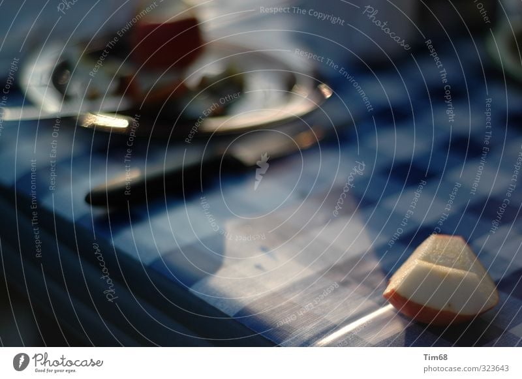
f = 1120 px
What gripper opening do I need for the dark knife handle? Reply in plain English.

A grasp on the dark knife handle requires a jaw opening of about 18 millimetres.

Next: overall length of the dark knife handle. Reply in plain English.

End to end, the dark knife handle spans about 95 millimetres.

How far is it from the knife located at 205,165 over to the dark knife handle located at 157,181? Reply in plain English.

Straight-line distance, the knife located at 205,165 to the dark knife handle located at 157,181: 32 millimetres.

